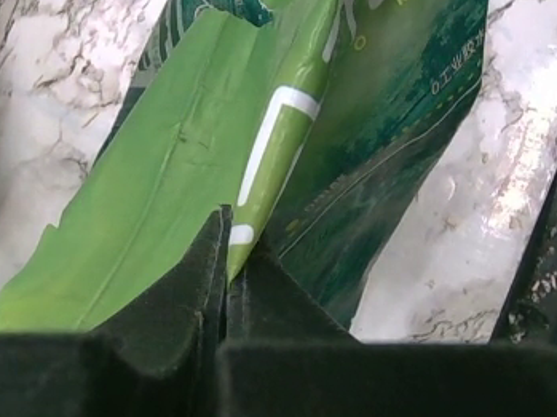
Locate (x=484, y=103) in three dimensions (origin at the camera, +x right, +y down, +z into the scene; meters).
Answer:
(0.097, -0.050, 0.294)

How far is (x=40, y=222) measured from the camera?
0.302m

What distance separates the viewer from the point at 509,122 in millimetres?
293

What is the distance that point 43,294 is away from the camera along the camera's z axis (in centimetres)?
17.8

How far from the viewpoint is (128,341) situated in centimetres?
7.9

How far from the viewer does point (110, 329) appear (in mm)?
84

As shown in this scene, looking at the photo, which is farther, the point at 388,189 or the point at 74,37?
the point at 74,37

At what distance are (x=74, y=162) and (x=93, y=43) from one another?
6.1 cm

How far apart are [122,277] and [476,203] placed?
0.182 m

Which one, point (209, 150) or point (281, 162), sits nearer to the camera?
point (281, 162)

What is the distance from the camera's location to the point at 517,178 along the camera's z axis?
0.954 ft

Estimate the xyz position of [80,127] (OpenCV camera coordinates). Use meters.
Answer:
(-0.098, -0.040, 0.305)

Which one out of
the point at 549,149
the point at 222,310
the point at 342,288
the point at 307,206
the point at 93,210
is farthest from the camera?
the point at 549,149

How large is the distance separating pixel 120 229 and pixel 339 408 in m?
0.150

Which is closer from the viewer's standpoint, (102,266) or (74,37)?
(102,266)

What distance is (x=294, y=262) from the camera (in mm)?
170

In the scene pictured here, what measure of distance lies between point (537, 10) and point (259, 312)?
26.7cm

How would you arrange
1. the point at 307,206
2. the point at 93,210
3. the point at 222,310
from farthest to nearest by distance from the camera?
the point at 93,210 > the point at 307,206 > the point at 222,310

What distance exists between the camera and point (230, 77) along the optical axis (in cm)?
16.8

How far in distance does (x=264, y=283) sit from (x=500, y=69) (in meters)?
0.235

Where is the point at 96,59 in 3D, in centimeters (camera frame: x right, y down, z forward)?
(-9.2, -7.5, 30.8)

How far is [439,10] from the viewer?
0.157m

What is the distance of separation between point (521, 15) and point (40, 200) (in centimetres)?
25.1
